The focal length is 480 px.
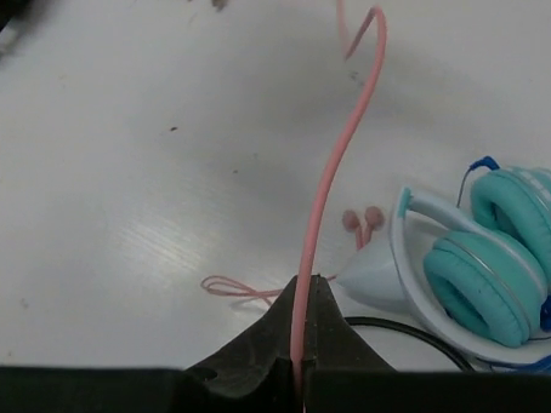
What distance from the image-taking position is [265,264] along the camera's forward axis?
15.12 inches

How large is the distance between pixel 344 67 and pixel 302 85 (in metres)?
0.042

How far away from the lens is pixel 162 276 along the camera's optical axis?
0.394 meters

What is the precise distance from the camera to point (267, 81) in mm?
440

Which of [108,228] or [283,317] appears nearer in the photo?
[283,317]

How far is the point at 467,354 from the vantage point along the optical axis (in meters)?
0.300

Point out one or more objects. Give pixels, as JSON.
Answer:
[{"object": "thin pink cable", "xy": [330, 170]}]

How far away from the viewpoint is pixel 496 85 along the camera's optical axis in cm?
40.7

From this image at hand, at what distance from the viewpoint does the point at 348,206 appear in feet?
1.279

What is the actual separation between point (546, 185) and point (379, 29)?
8.71 inches

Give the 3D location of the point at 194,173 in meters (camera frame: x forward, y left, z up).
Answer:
(0.420, 0.068, 0.028)

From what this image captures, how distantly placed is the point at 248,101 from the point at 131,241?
158mm

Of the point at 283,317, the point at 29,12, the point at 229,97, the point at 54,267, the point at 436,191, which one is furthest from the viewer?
the point at 29,12

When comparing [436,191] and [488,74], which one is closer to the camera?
[436,191]

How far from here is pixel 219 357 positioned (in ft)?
0.277

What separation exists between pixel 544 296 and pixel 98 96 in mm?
409

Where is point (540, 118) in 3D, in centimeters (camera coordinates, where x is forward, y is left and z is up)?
(39.0, -22.9, 7.7)

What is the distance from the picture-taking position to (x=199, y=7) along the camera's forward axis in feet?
1.572
